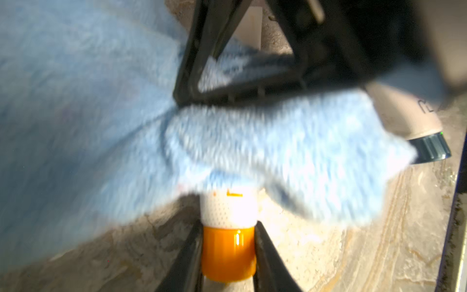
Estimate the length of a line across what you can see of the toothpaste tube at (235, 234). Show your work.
Actual size ~ 2.6 cm
Endpoints: (203, 235), (253, 234)
Apparent size = sqrt((253 - 203)**2 + (235 - 234)**2) = 50 px
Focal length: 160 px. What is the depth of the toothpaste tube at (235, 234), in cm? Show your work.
Distance from the camera = focal length * actual size / apparent size = 160 * 2.6 / 50 = 8.3 cm
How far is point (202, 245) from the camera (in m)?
0.084
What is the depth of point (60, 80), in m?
0.073
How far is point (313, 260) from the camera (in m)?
0.115
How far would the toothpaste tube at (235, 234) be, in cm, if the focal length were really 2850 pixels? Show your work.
Distance from the camera = focal length * actual size / apparent size = 2850 * 2.6 / 50 = 148.2 cm
